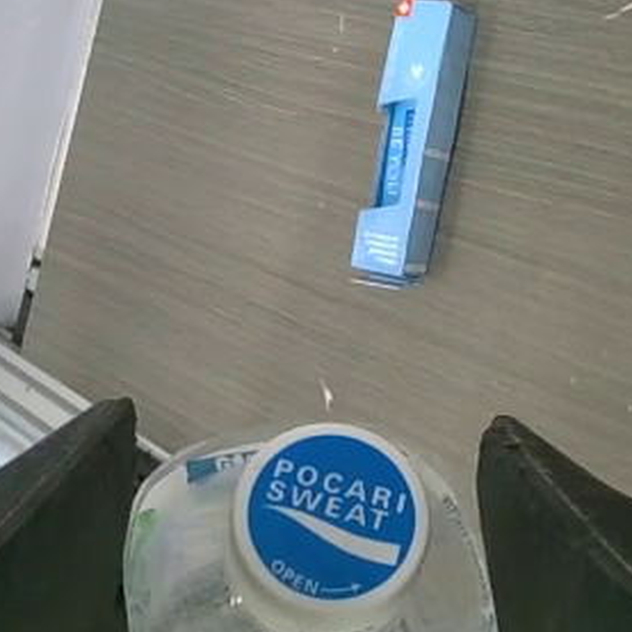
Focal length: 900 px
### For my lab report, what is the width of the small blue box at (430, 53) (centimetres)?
4.0 cm

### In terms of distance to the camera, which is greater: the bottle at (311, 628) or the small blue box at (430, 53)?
the small blue box

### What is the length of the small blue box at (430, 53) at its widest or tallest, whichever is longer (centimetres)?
16.4 cm

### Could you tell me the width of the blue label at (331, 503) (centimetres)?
2.5 cm

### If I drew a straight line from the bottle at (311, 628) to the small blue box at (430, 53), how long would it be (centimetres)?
43.1 cm

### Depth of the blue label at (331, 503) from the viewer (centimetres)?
13.4 cm

